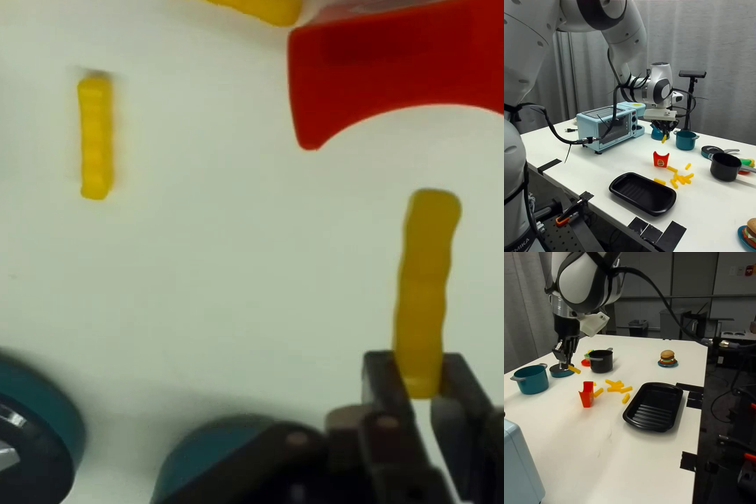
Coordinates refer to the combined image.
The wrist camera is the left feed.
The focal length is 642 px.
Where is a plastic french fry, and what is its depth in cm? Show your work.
Pixel: (426, 281)
Edge pixels: (397, 291), (446, 296)
Size in pixels = √((446 − 397)² + (296 − 291)²) = 49 px
Real size ≈ 1.2 cm
Depth = focal length × real size ÷ size in pixels = 642 × 1.2 ÷ 49 = 15.7 cm
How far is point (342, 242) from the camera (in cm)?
30.7
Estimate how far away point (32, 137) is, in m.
0.286
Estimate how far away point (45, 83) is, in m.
0.271
